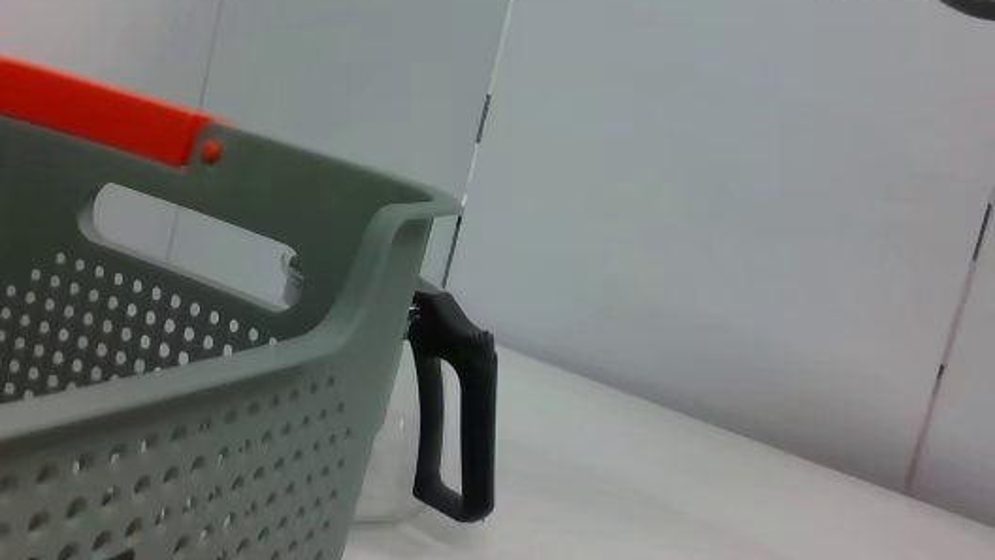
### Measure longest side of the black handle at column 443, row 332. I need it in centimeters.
Approx. 10.7 cm.

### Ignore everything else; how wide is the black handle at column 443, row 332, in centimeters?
Approx. 3.8 cm.

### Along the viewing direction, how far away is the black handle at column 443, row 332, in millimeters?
Approx. 554 mm.

